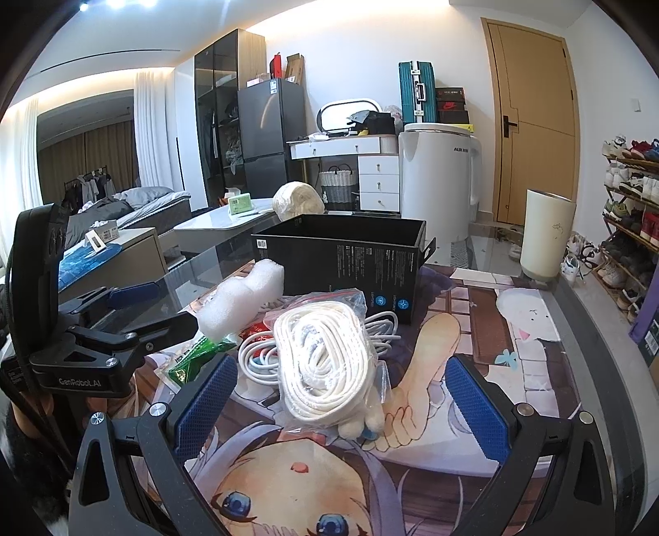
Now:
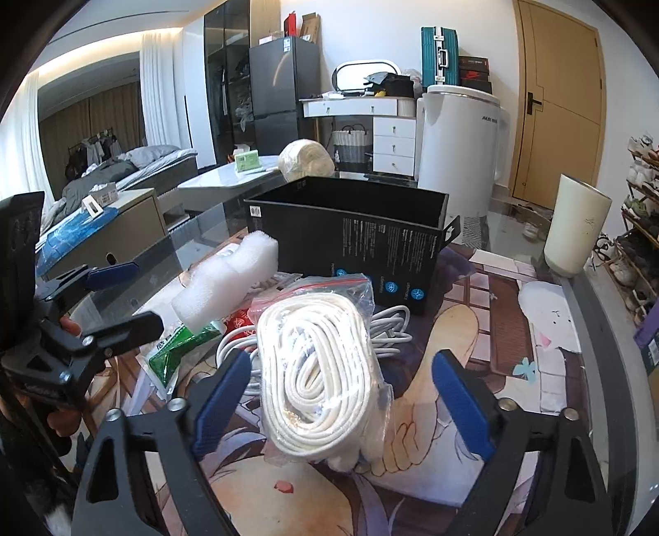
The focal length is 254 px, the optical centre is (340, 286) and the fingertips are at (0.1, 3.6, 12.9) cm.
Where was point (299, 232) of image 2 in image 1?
[300, 259]
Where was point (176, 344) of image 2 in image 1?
[196, 355]
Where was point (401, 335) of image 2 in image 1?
[392, 335]
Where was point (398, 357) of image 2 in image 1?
[391, 356]
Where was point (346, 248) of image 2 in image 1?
[340, 270]
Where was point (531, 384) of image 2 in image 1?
[513, 369]
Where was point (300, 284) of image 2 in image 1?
[305, 298]
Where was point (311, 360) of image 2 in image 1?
[320, 347]
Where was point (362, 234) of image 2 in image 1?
[353, 257]
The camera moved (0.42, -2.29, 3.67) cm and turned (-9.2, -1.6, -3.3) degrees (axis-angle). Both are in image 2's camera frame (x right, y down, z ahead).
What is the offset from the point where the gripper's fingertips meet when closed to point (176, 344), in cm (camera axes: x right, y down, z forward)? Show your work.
In image 1: (196, 355)
Lens distortion: noticeable, but triangulation still works here
Without the rotation = (196, 355) rotated by (9.2, 1.6, 3.3) degrees = (207, 304)
Parallax in y = 304 − 344 = -40 px
Pixels from centre = 304 − 286 = 18 px
Depth = (focal length × move down − pixels from centre × move ahead) ÷ parallax = (254 × (-2.29) − 18 × 3.67) ÷ (-40) = (-581.66 − 66.06) ÷ (-40) = -647.72 ÷ (-40) = 16.2 cm
Right of the camera ≈ -12.7 cm
Down from the camera ≈ 4.5 cm
From the fingertips = (right, down, depth) − fingertips = (-12.7, 4.5, 16.2) − (0.1, 3.6, 12.9) = (-12.8, 0.9, 3.3) cm
If I closed now, would that point be between the fingertips? no
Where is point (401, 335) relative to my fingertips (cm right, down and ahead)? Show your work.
In image 1: (392, 335)
Lens distortion: small
Without the rotation = (392, 335) rotated by (9.2, 1.6, 3.3) degrees = (397, 297)
Parallax in y = 297 − 335 = -38 px
Pixels from centre = 297 − 286 = 11 px
Depth = (focal length × move down − pixels from centre × move ahead) ÷ parallax = (254 × (-2.29) − 11 × 3.67) ÷ (-38) = (-581.66 − 40.37) ÷ (-38) = -622.03 ÷ (-38) = 16.4 cm
Right of the camera ≈ 4.1 cm
Down from the camera ≈ 3.3 cm
From the fingertips = (right, down, depth) − fingertips = (4.1, 3.3, 16.4) − (0.1, 3.6, 12.9) = (4.0, -0.3, 3.5) cm
If I closed now, would that point be between the fingertips? no
